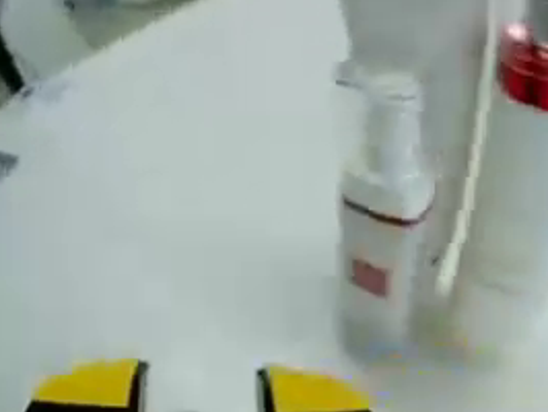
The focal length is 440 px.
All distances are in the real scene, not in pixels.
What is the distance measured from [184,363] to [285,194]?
0.12 meters

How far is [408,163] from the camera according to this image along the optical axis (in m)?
0.12

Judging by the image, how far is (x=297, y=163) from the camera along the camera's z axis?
28.3 centimetres

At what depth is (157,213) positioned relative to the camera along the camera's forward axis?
0.853ft

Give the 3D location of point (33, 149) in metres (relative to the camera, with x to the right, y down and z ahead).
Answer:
(-0.205, -0.047, 0.333)

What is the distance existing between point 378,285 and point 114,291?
13.9 centimetres

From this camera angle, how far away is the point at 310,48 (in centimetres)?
42.0

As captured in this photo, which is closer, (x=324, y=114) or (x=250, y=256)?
(x=250, y=256)

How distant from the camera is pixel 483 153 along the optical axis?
0.370 feet

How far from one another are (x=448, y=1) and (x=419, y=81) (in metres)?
0.03

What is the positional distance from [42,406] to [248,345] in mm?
122

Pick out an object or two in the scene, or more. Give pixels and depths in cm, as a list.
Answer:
- red-collared pump bottle [536, 178]: 10.3 cm
- tall white tube [413, 44]: 11.7 cm
- small pump bottle [386, 209]: 12.5 cm

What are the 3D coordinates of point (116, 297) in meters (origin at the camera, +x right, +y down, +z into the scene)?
(-0.080, 0.049, 0.213)

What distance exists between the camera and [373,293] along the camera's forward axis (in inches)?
5.85

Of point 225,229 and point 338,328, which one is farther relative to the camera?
point 225,229

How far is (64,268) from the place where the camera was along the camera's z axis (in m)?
0.23

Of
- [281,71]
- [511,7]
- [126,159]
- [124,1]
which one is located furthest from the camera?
[124,1]

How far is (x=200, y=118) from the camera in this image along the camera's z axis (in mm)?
340
